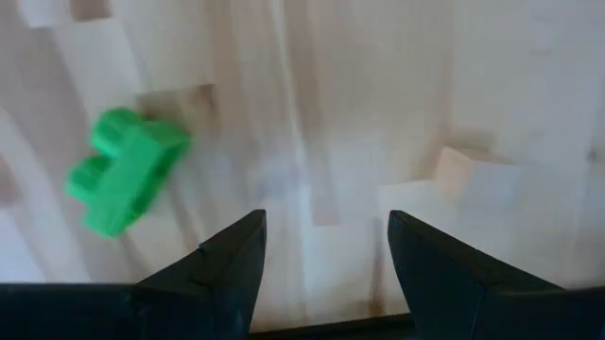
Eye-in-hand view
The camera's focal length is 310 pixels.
Should the hand be moved left or right to match up with the tan block at [473, 184]?
right
Quick check: fingertips to the tan block at [473, 184], along the approach axis, how far? In cm, please.
8.2 centimeters
how far do I still have to push forward to be even with the green block at [124, 182]
In cm, please.
4.4 centimeters
Operator question: is the green block at [124, 182] on the right of the gripper? Yes or no?
no
